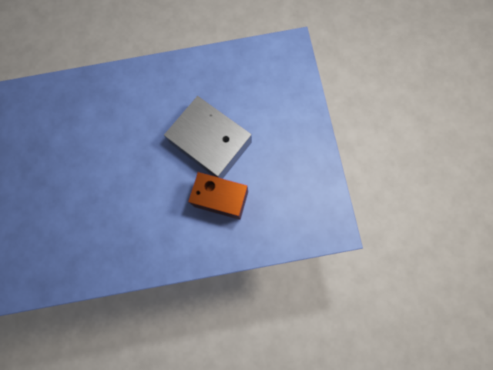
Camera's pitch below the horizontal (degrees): 78
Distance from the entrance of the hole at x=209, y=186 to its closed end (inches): 1.5
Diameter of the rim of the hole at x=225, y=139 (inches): 0.7
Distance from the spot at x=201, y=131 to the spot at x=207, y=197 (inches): 6.2
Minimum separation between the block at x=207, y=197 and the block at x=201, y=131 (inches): 0.3
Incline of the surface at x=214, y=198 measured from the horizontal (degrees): 0
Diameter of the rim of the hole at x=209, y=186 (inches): 0.9
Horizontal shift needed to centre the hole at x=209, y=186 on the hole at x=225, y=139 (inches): 4.5
